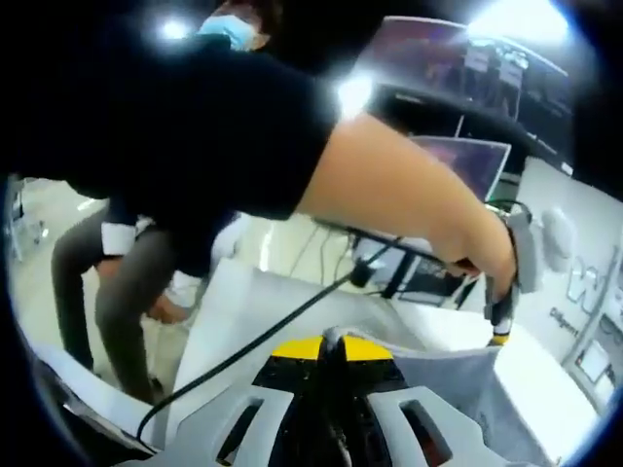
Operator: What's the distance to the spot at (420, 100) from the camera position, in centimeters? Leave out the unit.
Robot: 37.3
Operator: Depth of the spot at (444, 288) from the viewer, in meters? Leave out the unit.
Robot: 2.179
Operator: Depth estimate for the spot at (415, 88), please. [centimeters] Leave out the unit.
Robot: 36.0
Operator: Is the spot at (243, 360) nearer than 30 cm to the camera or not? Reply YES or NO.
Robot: YES.
